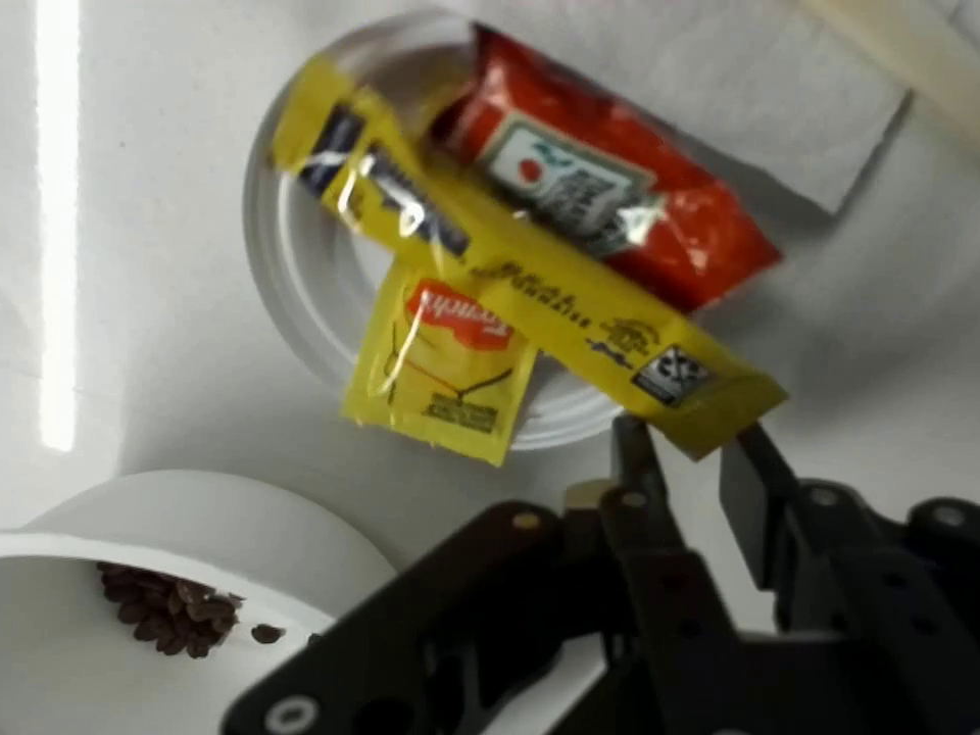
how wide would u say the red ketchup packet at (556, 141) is About 1.0in.
